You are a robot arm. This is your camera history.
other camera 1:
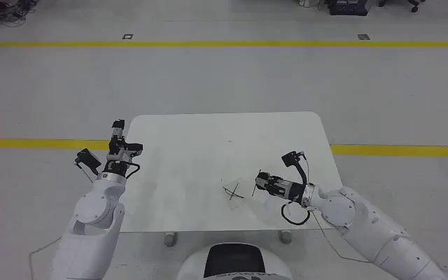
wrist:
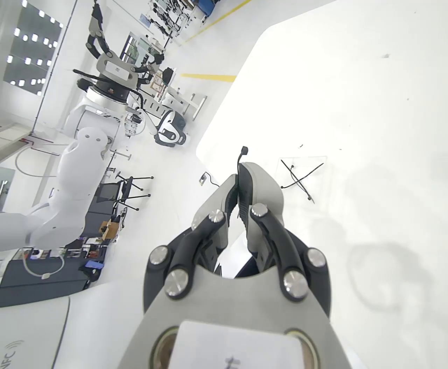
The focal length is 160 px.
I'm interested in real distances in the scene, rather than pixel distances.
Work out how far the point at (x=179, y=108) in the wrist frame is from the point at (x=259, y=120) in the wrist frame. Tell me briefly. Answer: About 125.0 inches, straight-line.
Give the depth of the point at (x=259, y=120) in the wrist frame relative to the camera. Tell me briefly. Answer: Maybe 18.6 inches.
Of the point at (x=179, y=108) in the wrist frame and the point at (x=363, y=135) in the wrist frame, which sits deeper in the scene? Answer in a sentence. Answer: My answer is the point at (x=179, y=108) in the wrist frame.
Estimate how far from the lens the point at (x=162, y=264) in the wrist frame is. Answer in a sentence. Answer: Its depth is about 2.6 inches.
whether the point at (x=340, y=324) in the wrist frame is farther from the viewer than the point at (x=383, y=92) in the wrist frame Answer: Nope.
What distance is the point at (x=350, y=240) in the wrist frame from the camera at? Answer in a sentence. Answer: It's 9.2 inches away.
